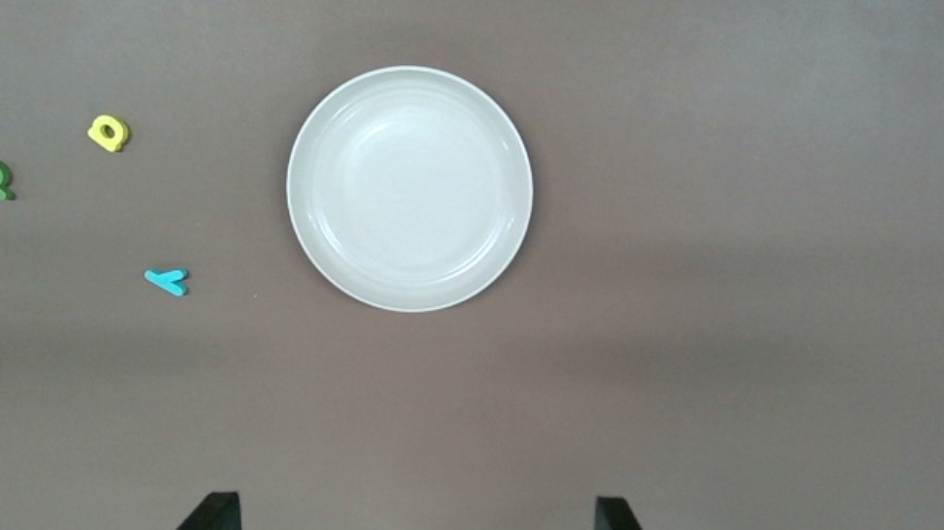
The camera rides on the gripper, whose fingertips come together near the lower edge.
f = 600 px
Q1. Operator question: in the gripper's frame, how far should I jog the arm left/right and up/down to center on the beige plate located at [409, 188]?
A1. left 3.0 cm; up 10.5 cm

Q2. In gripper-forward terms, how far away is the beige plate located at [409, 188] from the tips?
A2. approximately 35.4 cm

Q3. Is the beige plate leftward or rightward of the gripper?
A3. left

